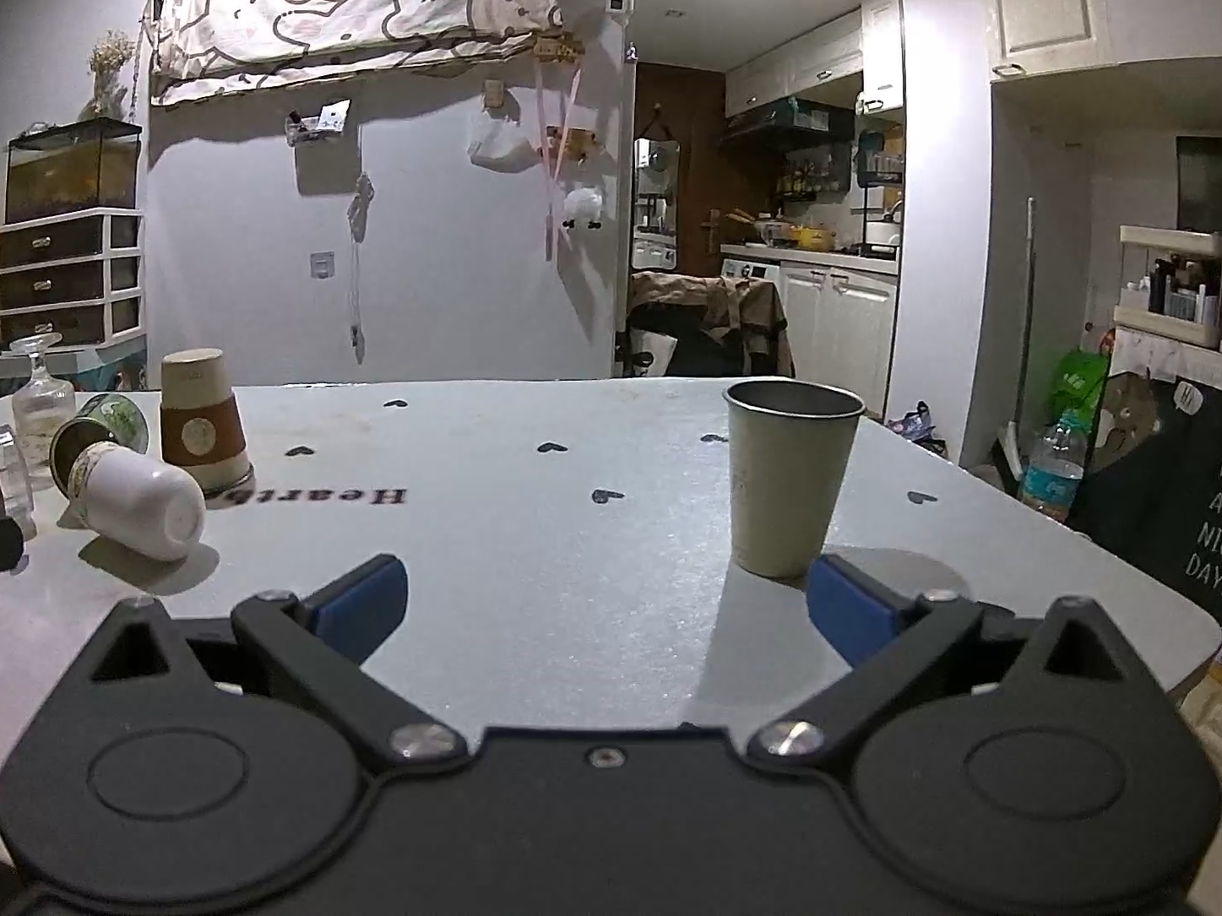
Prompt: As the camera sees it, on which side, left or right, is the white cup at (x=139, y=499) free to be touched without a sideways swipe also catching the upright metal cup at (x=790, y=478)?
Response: left

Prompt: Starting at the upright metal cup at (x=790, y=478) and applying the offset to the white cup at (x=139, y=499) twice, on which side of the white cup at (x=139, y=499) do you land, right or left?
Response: left

